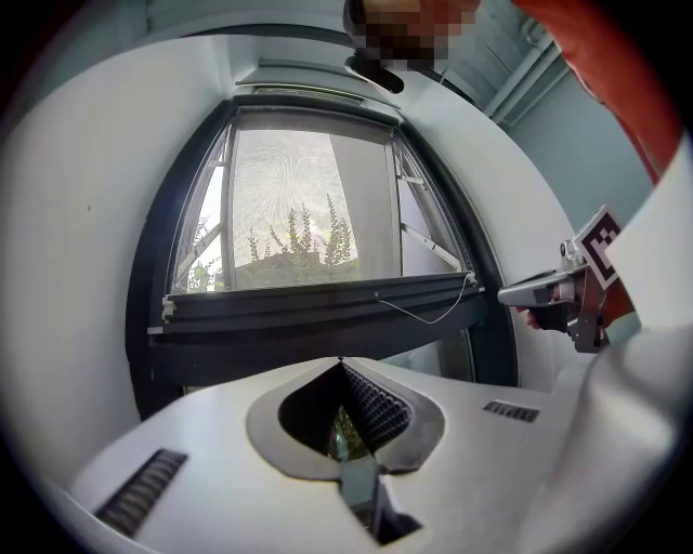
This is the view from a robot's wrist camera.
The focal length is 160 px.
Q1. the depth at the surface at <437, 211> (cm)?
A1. 46.6 cm

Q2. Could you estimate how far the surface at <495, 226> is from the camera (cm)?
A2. 35.2 cm

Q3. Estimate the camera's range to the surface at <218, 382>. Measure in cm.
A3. 17.0 cm

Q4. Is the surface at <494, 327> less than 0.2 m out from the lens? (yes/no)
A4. no

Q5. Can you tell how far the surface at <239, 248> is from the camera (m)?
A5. 0.506 m

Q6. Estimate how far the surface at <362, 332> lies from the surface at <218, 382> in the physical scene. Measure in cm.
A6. 22.5 cm

